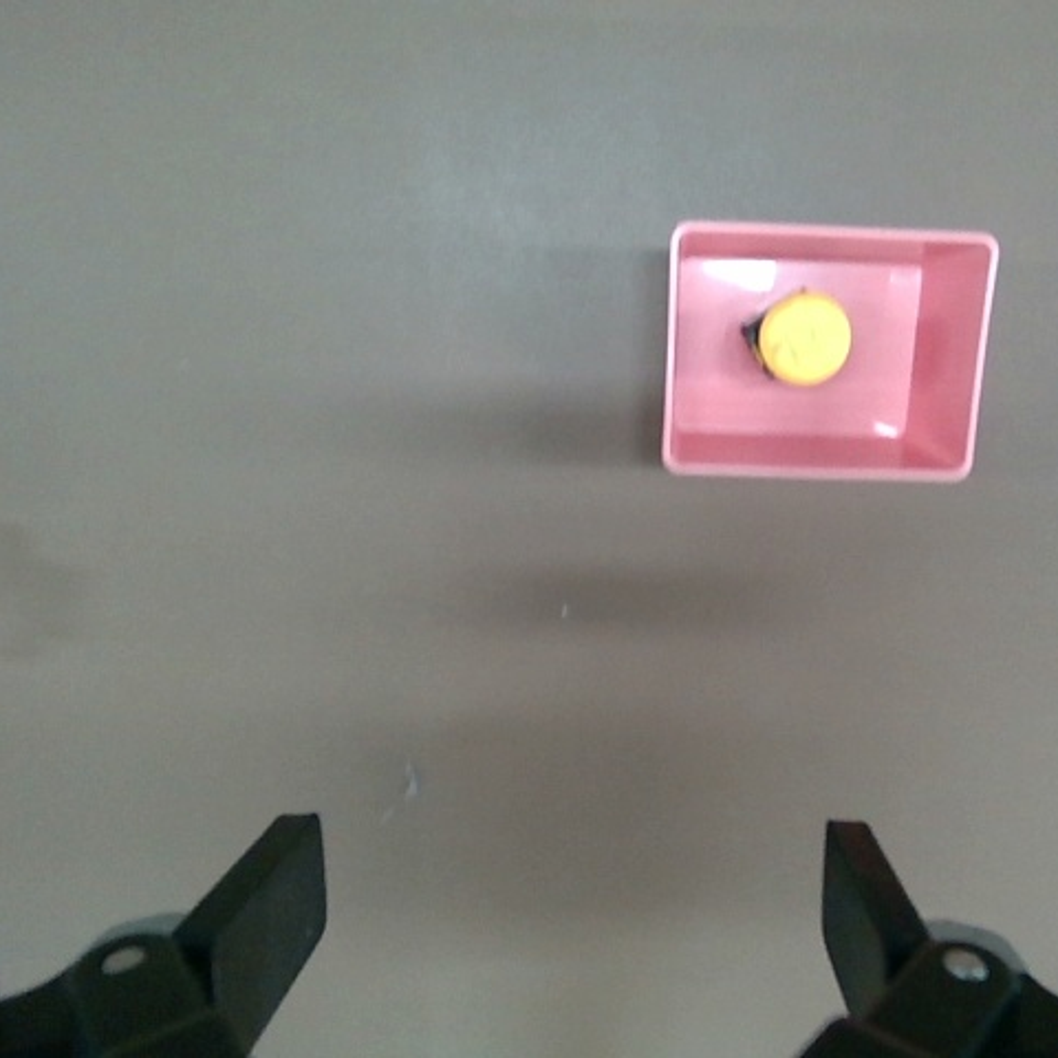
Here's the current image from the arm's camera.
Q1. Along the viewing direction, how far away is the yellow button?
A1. It's 36.4 centimetres away.

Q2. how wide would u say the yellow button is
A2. 4.0 centimetres

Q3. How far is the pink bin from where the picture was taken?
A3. Somewhere near 41.1 centimetres.

